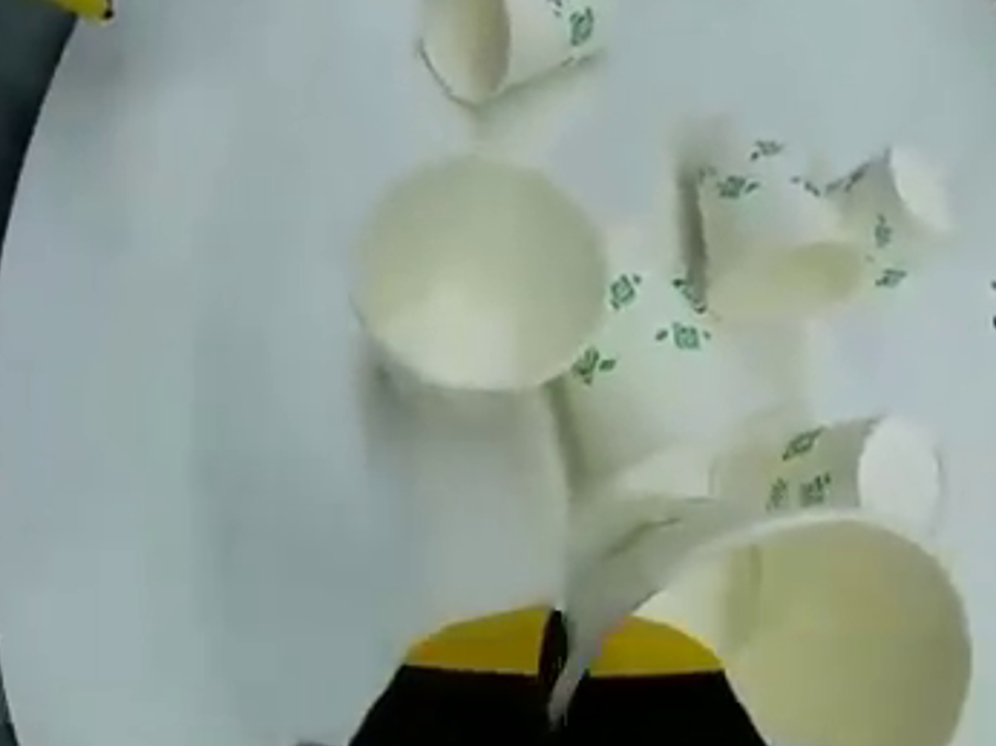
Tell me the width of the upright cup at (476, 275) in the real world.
71 millimeters.
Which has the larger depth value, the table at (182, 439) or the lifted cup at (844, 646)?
The table.
